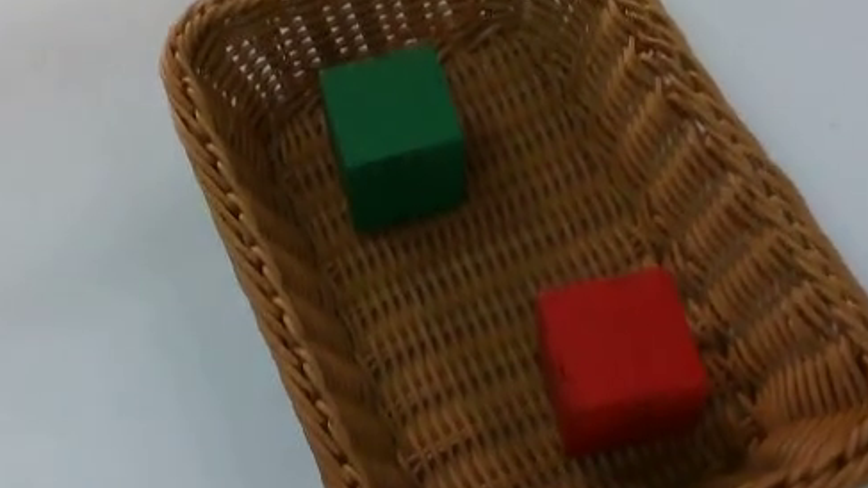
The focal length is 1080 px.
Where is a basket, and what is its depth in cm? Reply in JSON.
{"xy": [262, 246], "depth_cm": 41.2}
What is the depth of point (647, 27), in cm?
43.1
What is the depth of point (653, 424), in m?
0.392
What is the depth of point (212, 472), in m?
0.442
